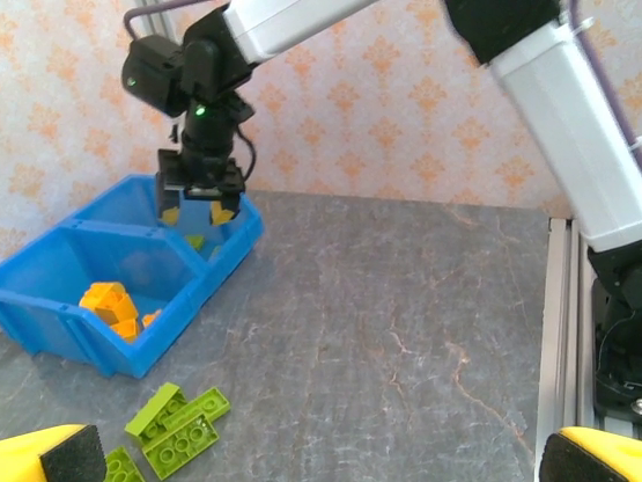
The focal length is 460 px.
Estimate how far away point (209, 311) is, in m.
0.619
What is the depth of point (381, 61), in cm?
71.1
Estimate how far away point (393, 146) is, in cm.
79.0
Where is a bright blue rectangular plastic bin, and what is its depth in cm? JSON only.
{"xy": [112, 240], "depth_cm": 60.7}
